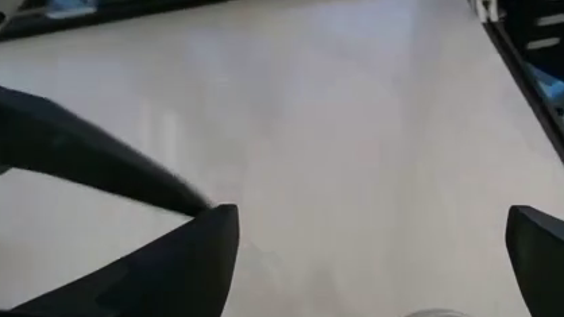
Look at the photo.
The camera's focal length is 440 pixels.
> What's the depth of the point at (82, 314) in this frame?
58 millimetres.
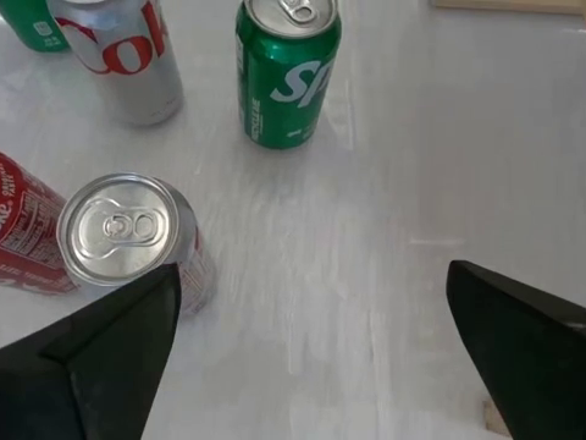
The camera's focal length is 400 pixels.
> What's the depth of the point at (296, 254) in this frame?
302 millimetres.
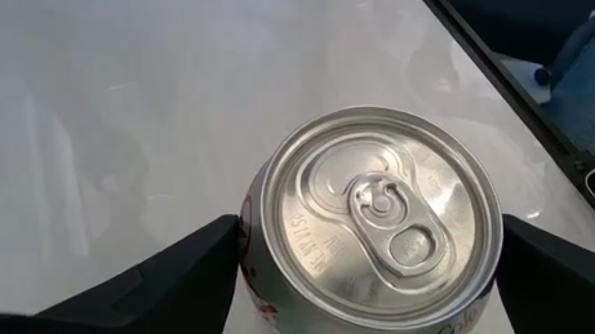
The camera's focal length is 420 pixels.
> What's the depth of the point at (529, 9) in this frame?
789 millimetres.
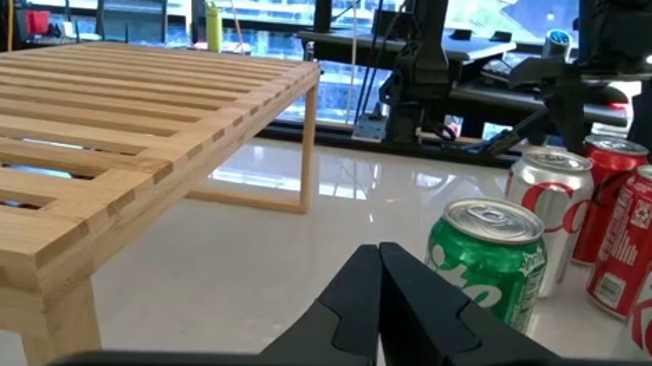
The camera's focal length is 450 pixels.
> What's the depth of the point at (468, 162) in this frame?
759 millimetres.
